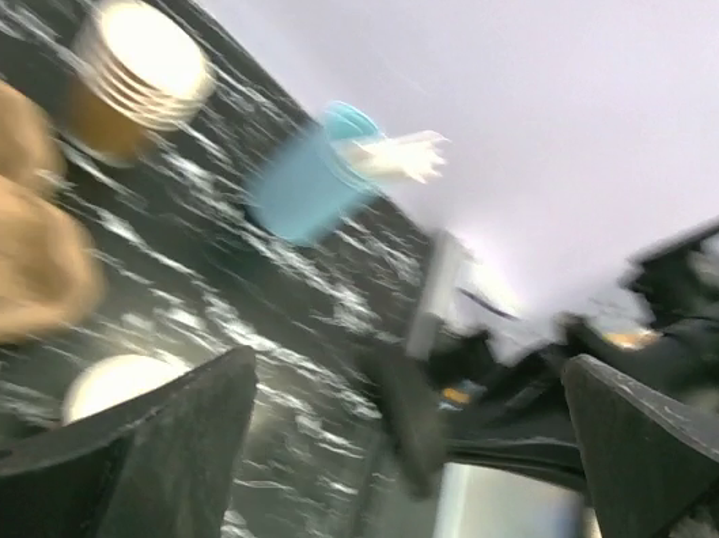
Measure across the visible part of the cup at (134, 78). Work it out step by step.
Real size: about 15.7 cm
Edges: (89, 154), (170, 19)
Size in the image = sqrt((170 - 89)^2 + (154 - 19)^2) = 157 px
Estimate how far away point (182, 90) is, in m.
0.47
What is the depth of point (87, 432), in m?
0.09
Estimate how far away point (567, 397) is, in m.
0.15
